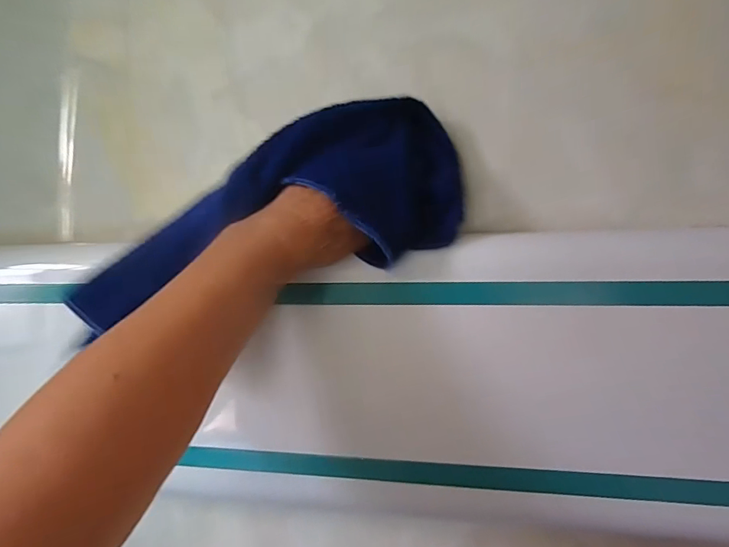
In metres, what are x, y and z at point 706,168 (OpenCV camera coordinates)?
(0.237, -0.073, 0.291)

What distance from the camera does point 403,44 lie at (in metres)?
0.328

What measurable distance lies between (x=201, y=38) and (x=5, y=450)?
0.340m

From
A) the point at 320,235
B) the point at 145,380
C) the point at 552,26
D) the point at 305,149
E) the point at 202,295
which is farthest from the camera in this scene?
the point at 552,26

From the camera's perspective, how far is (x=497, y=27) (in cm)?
31.2

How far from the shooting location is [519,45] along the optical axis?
0.309 m

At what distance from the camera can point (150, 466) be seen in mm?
183

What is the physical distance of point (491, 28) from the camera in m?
0.312

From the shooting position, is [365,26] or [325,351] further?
[365,26]

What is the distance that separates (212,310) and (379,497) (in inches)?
7.93

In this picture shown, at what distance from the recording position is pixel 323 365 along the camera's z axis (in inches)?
11.32

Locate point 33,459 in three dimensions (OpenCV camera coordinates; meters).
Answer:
(-0.119, 0.067, 0.151)

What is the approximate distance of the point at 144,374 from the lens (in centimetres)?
17.7

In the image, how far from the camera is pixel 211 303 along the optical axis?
7.98 inches

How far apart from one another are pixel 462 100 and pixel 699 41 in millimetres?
159

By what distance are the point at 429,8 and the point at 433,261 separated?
0.205m

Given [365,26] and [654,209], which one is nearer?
[654,209]

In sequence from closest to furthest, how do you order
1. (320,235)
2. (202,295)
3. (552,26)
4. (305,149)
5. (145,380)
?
(145,380) < (202,295) < (320,235) < (305,149) < (552,26)

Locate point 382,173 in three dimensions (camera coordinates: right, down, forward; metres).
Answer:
(0.012, -0.065, 0.272)

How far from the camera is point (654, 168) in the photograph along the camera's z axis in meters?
0.297

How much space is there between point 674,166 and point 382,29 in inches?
9.40

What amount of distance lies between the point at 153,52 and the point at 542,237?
1.210 ft
